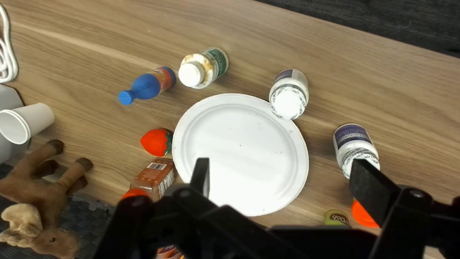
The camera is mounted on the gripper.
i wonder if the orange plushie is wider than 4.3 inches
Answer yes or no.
No
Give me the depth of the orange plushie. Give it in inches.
Approx. 16.4 inches
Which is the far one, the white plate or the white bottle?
The white plate
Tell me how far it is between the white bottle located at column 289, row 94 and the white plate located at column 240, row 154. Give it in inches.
Approx. 6.7 inches
